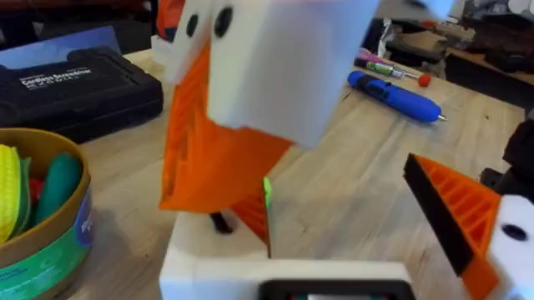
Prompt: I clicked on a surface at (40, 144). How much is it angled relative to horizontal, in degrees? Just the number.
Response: 81

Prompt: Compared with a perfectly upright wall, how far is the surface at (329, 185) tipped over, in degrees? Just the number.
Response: 90

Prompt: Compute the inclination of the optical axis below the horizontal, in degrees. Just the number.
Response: 37

